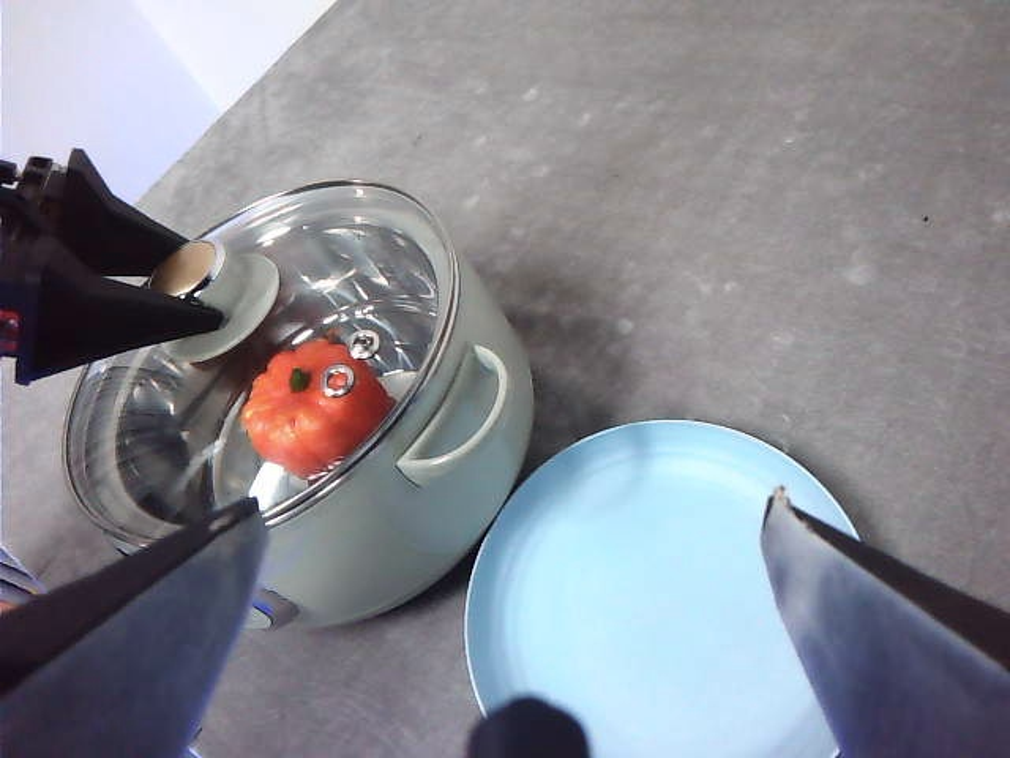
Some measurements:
Prompt: If you measured the lid near (341, 261) with a tape, what would you get along its longest side? I need it in m. Tell me briefly.
Response: Along its longest axis, the lid near (341, 261) measures 0.232 m.

Prompt: depth of the blue plate near (622, 604)
I need it in m. Tell me briefly.
Response: The range from the camera to the blue plate near (622, 604) is 0.373 m.

